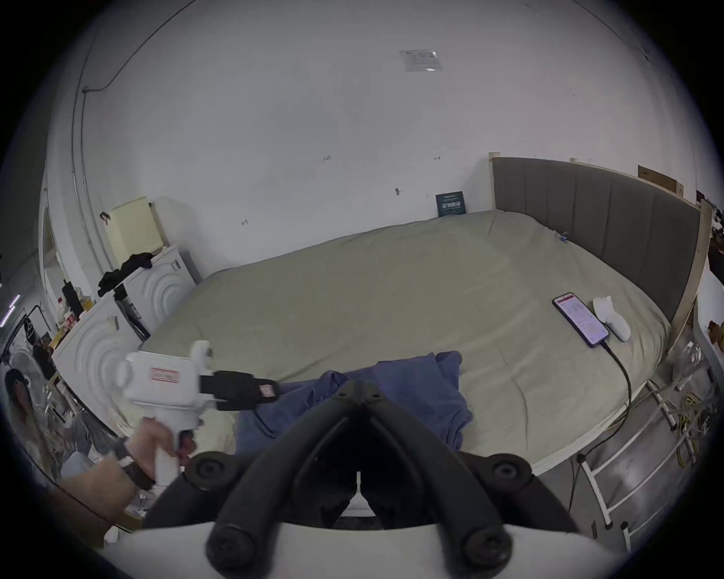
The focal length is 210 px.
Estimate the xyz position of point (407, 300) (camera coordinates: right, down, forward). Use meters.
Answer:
(0.117, 0.026, 0.544)

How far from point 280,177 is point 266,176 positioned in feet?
0.302

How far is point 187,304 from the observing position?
0.950 m

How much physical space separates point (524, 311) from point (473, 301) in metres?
0.127

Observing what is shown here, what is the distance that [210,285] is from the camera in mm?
1111

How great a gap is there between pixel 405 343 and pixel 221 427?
42.7 cm

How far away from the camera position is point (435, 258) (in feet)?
2.278

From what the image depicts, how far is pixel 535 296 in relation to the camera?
41.6cm

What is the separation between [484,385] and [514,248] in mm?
520

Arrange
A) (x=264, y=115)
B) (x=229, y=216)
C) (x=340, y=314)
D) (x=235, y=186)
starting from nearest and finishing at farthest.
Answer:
1. (x=340, y=314)
2. (x=264, y=115)
3. (x=235, y=186)
4. (x=229, y=216)

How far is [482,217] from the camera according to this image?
93.4 cm

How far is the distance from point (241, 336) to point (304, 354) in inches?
10.23

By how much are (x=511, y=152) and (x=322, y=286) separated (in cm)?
138.9

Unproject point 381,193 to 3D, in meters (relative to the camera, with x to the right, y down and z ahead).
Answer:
(0.109, -0.549, 1.144)

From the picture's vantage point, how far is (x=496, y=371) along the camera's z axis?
1.020 feet

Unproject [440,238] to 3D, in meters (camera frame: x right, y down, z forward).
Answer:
(0.322, -0.214, 0.829)

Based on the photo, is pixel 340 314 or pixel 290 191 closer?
pixel 340 314

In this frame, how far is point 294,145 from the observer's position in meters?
0.994

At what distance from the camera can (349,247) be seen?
3.290ft

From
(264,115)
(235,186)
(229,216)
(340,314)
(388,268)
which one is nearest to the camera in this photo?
(340,314)

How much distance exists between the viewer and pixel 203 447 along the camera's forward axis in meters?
0.276

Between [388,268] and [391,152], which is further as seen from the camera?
[391,152]
